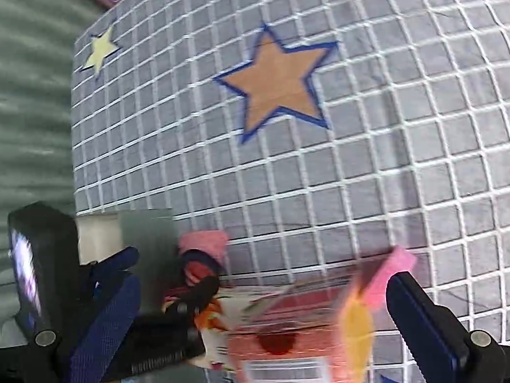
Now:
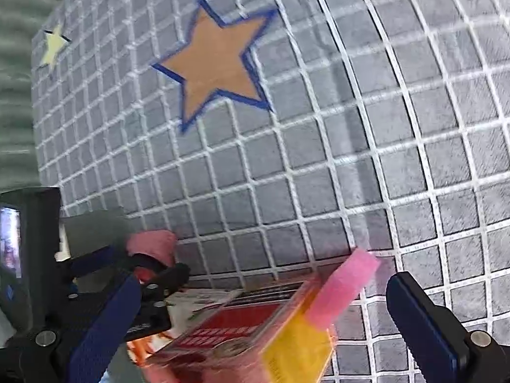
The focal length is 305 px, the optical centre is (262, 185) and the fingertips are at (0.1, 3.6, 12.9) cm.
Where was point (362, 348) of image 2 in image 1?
[397, 337]
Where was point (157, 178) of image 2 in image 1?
[213, 182]
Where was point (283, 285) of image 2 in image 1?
[335, 278]
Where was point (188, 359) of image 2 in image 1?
[276, 327]
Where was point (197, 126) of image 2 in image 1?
[258, 138]
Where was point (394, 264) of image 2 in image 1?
[428, 260]
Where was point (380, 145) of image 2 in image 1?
[419, 161]
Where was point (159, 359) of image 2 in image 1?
[243, 331]
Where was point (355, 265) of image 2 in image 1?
[395, 260]
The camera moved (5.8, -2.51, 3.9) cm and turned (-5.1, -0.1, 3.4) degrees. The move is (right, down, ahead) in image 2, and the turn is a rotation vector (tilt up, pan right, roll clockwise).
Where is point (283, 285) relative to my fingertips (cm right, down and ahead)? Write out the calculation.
Match in image 1: (335, 278)
Lens distortion: too large to triangulate
Depth ≈ 25.3 cm
Right of the camera ≈ 1.8 cm
Down from the camera ≈ 8.6 cm
Offset = (right, down, depth) - fingertips = (1.8, 8.6, 25.3) - (0.1, 3.6, 12.9) = (1.7, 5.0, 12.4) cm
Is that point where the fingertips would close? no
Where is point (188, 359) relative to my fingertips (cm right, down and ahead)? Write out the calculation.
Match in image 1: (276, 327)
Lens distortion: too large to triangulate
Depth ≈ 15.8 cm
Right of the camera ≈ -4.4 cm
Down from the camera ≈ 10.4 cm
Offset = (right, down, depth) - fingertips = (-4.4, 10.4, 15.8) - (0.1, 3.6, 12.9) = (-4.5, 6.8, 2.9) cm
Is that point where the fingertips would close? no
